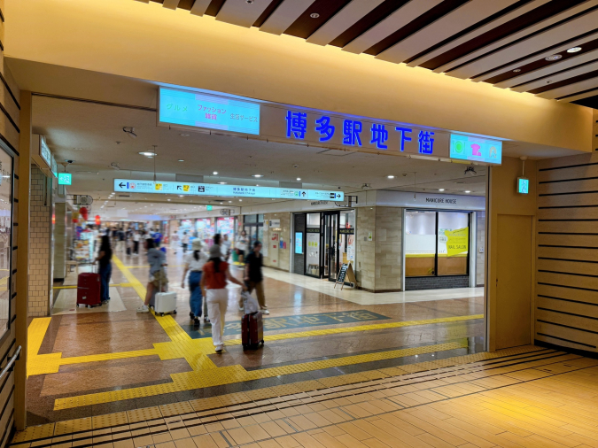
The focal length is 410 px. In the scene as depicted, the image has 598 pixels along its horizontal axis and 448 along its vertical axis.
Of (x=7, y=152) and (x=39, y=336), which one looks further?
(x=39, y=336)

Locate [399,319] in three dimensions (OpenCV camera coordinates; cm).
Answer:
(212, 202, 862)

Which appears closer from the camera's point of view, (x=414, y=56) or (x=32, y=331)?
(x=414, y=56)

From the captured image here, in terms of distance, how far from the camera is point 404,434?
12.1 feet

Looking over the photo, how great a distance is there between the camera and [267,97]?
384cm

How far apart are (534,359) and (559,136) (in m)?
3.30

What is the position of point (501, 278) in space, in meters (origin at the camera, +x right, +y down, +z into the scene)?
(3.27, 0.88, 6.55)

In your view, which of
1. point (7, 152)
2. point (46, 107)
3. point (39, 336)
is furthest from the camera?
point (39, 336)

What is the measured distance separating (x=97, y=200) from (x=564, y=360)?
764 inches

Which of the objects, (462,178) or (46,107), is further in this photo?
(462,178)

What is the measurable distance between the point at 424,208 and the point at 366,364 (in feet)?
28.0

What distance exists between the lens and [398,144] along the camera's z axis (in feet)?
14.6

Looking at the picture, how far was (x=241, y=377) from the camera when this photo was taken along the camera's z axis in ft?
16.4

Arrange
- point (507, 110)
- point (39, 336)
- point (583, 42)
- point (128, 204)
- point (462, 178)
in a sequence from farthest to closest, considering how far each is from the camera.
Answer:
1. point (128, 204)
2. point (462, 178)
3. point (39, 336)
4. point (507, 110)
5. point (583, 42)

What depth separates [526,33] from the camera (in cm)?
363

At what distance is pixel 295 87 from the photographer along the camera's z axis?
3.99 metres

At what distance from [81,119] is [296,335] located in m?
4.65

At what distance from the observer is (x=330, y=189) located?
13352 millimetres

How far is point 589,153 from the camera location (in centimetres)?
620

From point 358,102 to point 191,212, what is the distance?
88.6ft

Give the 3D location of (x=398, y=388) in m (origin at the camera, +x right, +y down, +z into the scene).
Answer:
(1.16, 1.93, 4.77)

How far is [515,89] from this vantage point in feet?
17.3

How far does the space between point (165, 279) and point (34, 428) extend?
16.6ft
